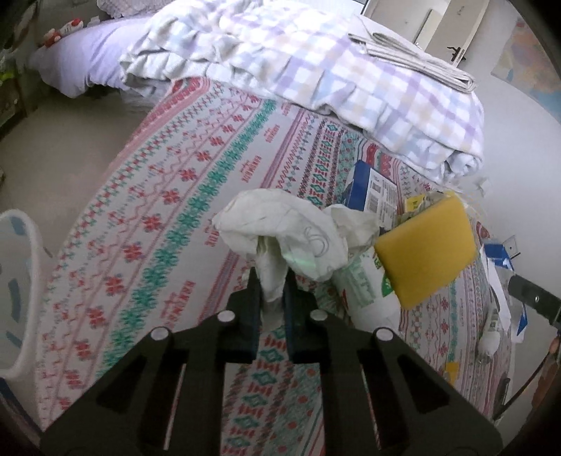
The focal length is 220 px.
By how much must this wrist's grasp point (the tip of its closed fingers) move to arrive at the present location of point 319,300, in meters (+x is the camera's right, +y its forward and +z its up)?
(0.035, 0.019, -0.024)

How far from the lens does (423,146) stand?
0.788ft

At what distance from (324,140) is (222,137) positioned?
133 mm

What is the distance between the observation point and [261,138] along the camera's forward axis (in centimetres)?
23.3

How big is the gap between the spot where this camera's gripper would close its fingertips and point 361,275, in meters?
0.06

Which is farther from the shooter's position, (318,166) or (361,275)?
(318,166)

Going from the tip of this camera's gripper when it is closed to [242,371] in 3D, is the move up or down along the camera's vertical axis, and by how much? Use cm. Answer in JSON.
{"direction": "down", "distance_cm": 5.9}

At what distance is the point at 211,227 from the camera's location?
159 mm

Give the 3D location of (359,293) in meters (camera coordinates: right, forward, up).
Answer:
(0.059, 0.131, -0.049)

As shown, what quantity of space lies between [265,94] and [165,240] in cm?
22.3

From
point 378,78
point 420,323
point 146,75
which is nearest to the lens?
point 420,323

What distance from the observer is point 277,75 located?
230 millimetres

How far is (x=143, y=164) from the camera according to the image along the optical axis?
0.17 meters

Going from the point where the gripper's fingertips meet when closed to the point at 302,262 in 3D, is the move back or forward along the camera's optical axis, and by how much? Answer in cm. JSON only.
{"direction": "back", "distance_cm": 3.7}

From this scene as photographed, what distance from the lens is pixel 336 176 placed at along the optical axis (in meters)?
0.23

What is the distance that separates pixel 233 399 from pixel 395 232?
154 mm

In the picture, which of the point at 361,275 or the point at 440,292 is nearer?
the point at 361,275

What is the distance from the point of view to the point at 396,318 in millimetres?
122

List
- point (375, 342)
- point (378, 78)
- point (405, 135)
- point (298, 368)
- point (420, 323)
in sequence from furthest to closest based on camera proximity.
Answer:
point (405, 135), point (378, 78), point (420, 323), point (298, 368), point (375, 342)

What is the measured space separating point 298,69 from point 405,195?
220 mm

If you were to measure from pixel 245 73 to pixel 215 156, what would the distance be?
5.42 inches

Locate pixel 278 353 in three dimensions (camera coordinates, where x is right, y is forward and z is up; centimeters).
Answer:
(0.4, 12.2, -8.6)

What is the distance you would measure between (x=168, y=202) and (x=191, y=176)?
0.03 meters

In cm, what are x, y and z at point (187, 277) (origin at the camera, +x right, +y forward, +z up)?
(-5.7, 13.4, -3.8)

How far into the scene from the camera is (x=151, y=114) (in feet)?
0.72

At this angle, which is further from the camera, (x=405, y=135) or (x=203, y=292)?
(x=405, y=135)

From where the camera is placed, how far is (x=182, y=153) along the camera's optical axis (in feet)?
0.63
